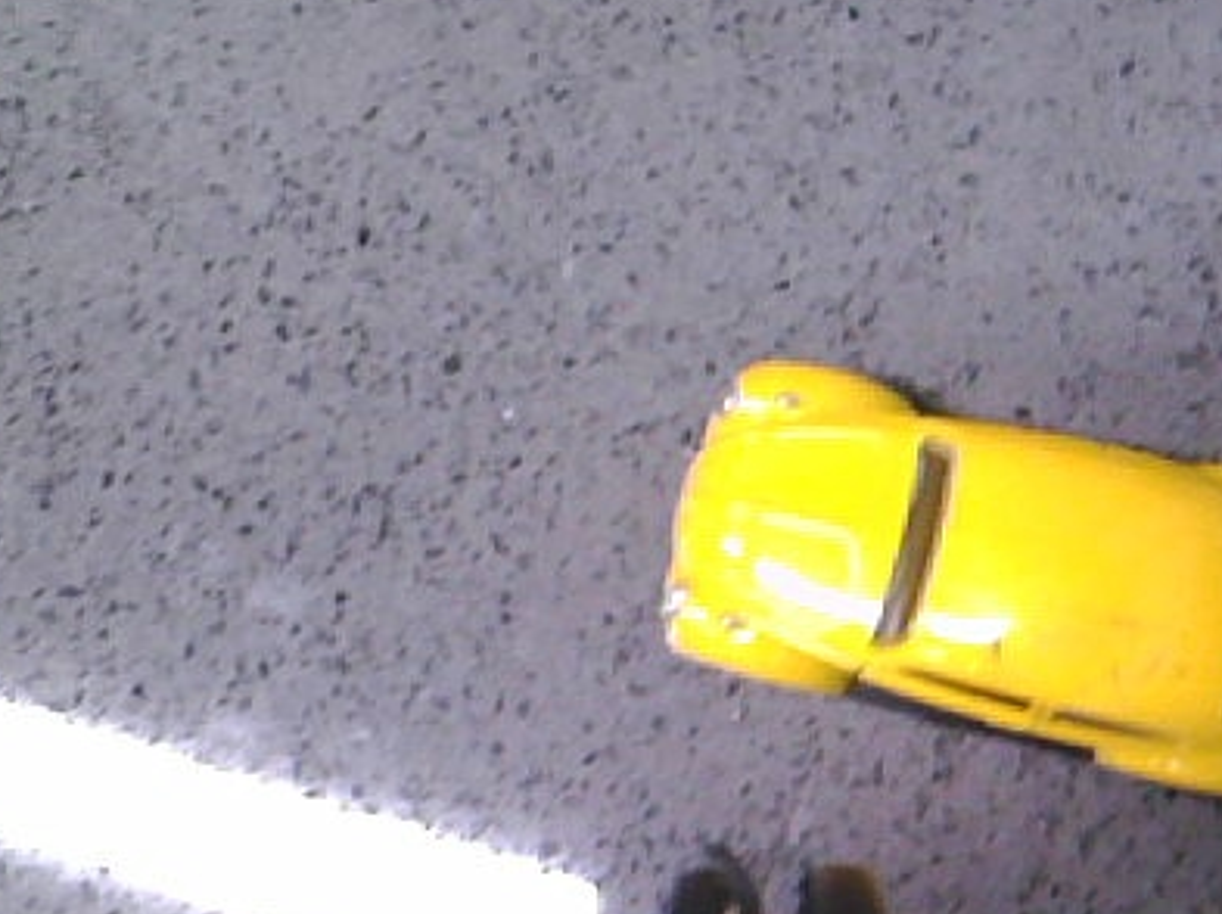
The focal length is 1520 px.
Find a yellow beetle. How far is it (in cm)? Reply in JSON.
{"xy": [1173, 617], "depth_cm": 20.2}
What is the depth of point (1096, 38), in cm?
25.1
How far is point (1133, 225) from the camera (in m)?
0.247
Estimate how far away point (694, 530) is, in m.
0.227
